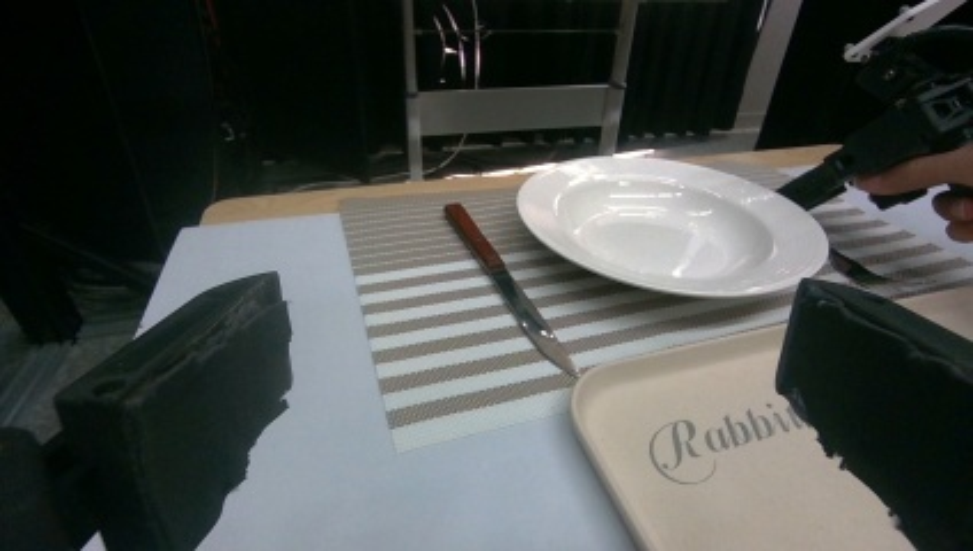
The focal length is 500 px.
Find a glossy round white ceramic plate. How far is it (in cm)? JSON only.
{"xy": [666, 223], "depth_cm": 40.7}
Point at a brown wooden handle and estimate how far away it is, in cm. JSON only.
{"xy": [487, 258], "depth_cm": 35.2}
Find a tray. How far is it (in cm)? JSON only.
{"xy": [717, 474], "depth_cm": 21.8}
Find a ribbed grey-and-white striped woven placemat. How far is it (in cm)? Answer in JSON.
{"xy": [466, 382], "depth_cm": 26.3}
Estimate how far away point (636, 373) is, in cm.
26.1
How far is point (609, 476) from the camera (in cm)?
20.5
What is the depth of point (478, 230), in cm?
38.2
